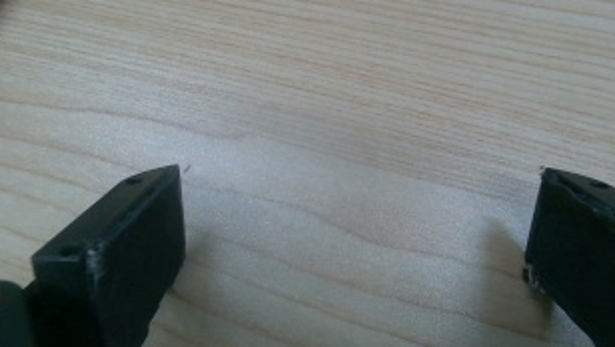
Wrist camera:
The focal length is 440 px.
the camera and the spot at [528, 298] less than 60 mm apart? No.
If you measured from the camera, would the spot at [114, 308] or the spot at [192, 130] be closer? Measured from the camera, the closer of the spot at [114, 308] and the spot at [192, 130] is the spot at [114, 308].
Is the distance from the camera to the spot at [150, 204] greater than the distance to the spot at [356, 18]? No.
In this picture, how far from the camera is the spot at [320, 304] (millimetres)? The camera is separated from the spot at [320, 304] by 98 mm.
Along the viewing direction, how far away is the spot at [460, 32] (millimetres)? The distance from the camera to the spot at [460, 32] is 136 mm.
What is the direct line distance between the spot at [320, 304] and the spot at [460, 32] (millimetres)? The real-world distance between the spot at [320, 304] and the spot at [460, 32] is approximately 94 mm.
